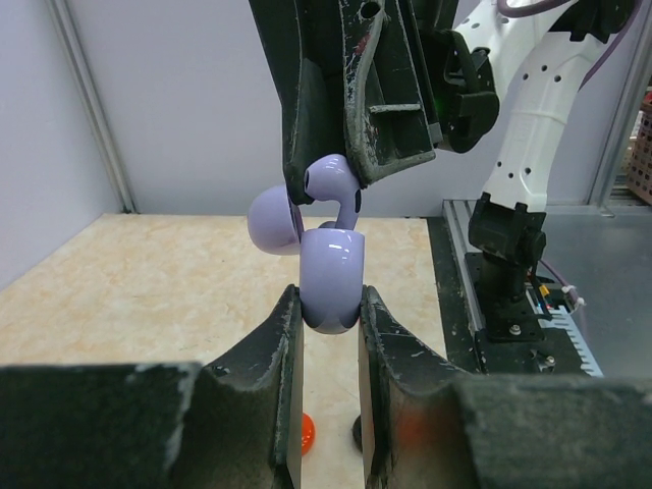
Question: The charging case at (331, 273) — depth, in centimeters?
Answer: 12.0 centimeters.

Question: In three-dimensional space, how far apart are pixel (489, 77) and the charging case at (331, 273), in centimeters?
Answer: 25.5 centimeters.

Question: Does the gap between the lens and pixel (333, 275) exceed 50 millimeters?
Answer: Yes.

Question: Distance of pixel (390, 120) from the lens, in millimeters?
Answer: 161 millimeters.

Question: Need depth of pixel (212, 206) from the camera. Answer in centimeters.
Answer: 92.2 centimeters.

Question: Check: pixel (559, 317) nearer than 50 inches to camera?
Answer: Yes.

